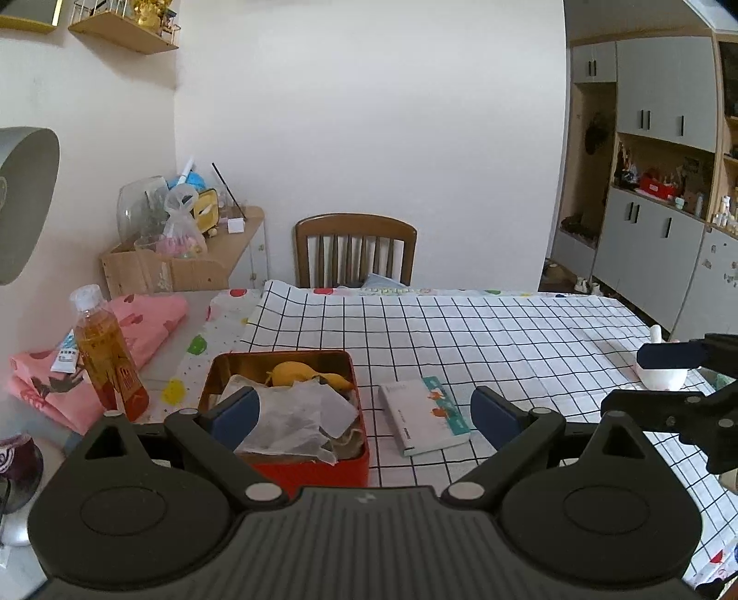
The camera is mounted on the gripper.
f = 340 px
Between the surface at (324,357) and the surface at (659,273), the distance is 249.8 cm.
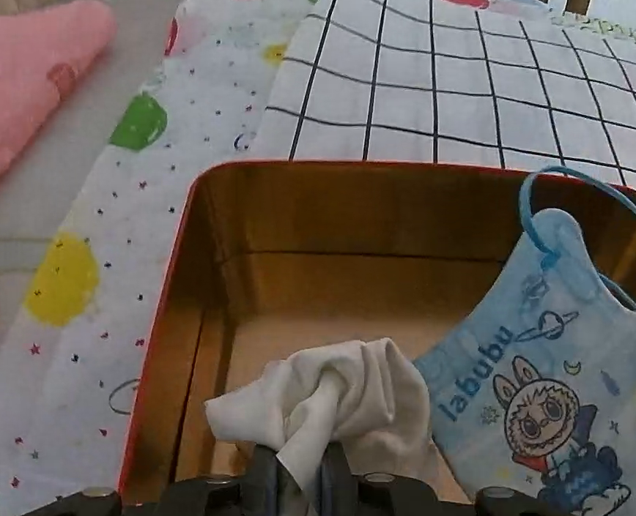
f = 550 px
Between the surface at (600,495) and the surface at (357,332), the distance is 11.8 cm.
